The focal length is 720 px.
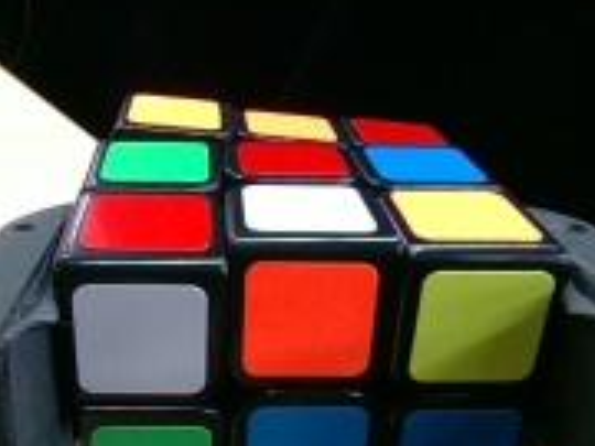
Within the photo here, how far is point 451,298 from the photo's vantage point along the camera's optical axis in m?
0.082

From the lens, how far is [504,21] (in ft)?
3.711

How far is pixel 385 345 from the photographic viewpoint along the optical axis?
83mm

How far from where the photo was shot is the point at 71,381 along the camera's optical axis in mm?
83

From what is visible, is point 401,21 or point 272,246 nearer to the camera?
point 272,246

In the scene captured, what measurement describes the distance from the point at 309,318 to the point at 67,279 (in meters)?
0.027

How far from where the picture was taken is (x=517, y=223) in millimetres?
91

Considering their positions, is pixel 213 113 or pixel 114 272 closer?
pixel 114 272

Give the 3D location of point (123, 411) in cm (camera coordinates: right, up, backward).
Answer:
(-2.1, -2.2, -8.3)

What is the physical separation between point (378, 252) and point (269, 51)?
1215 millimetres

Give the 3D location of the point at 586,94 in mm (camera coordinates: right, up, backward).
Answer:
(418, 187, -1106)

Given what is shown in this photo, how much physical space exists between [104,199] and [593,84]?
1127 mm

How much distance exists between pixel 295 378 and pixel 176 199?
2.6 centimetres

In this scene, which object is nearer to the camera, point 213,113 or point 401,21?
point 213,113

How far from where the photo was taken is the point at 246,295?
0.080 m

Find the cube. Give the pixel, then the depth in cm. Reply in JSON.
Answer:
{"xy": [309, 332], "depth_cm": 8.2}

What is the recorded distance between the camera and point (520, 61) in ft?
3.711

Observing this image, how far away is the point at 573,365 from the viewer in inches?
3.33
